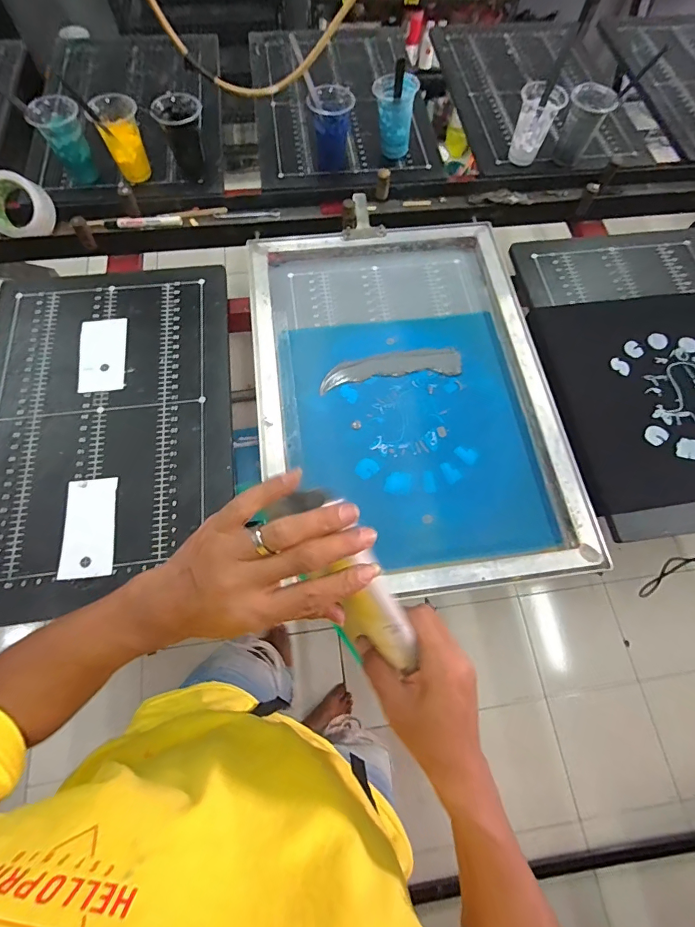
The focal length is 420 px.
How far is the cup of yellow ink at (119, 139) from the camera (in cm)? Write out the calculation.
Edges: (107, 93), (139, 184)
Physical size ≈ 19.1 cm
Size in the image = √((139 - 107)² + (184 - 93)²) = 96 px
Depth = focal length × physical size / size in the image = 420 × 19.1 / 96 = 83.6 cm
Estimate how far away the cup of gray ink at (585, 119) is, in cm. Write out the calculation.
Edges: (610, 88), (554, 161)
Physical size ≈ 19.8 cm
Size in the image = √((610 - 554)² + (161 - 88)²) = 92 px
Depth = focal length × physical size / size in the image = 420 × 19.8 / 92 = 90.4 cm
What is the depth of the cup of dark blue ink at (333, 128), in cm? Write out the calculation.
Edges: (334, 84), (322, 172)
Physical size ≈ 18.2 cm
Size in the image = √((334 - 322)² + (172 - 84)²) = 89 px
Depth = focal length × physical size / size in the image = 420 × 18.2 / 89 = 85.9 cm
